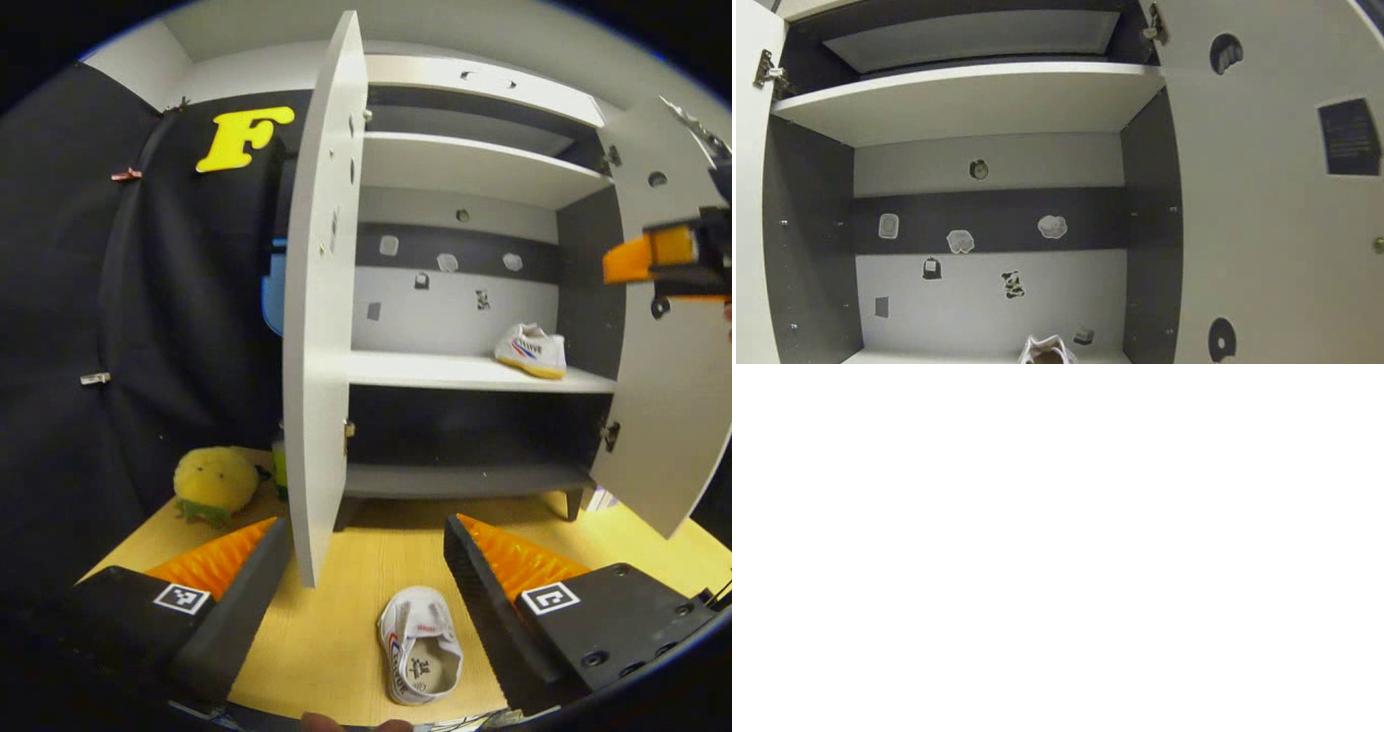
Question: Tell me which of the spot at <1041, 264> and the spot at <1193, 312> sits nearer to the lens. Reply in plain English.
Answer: The spot at <1193, 312> is in front.

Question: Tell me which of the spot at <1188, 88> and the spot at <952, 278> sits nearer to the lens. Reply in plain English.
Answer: The spot at <1188, 88> is in front.

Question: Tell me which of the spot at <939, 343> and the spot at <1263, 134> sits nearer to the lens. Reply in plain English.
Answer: The spot at <1263, 134> is in front.

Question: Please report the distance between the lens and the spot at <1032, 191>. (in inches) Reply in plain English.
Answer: Looks like 24.7 inches.

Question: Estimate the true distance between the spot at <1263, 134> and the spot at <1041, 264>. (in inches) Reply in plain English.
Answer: I'd say 18.7 inches.

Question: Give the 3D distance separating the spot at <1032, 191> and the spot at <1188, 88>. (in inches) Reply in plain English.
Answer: ~15.0 inches

